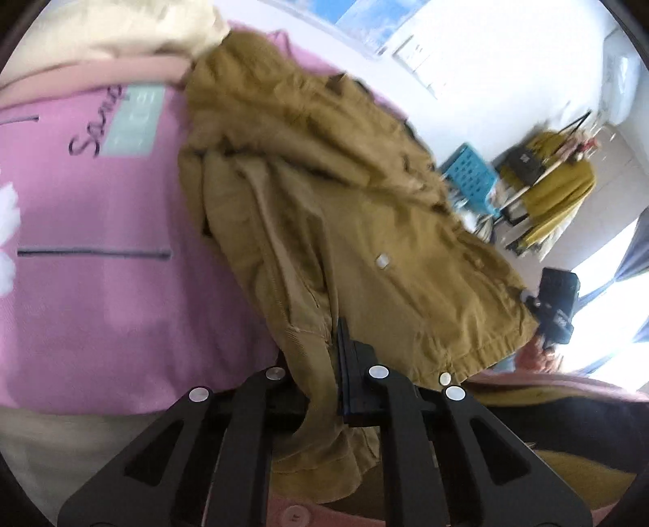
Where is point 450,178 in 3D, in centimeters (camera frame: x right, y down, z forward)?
(50.0, -35.7, 87.9)

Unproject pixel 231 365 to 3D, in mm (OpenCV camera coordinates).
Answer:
(-56, 58, 133)

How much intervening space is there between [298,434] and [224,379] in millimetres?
79

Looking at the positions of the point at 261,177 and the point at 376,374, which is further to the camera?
the point at 261,177

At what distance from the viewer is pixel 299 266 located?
13.8 cm

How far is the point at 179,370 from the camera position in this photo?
110 millimetres

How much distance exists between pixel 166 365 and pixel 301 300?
83mm

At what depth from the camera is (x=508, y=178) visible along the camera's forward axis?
3.115 feet

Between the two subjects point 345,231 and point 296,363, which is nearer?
point 296,363

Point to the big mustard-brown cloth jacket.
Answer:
[365, 227]

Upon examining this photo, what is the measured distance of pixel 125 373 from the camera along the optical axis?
0.088 m

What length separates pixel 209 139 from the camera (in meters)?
0.163

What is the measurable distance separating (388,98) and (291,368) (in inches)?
27.08

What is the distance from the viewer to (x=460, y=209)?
0.873 m

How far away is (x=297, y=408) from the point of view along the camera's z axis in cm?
6.9

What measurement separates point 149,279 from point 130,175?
8.9 centimetres

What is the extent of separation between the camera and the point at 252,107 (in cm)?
19.0

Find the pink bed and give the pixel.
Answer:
[101, 304]

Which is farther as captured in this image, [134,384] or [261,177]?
[261,177]
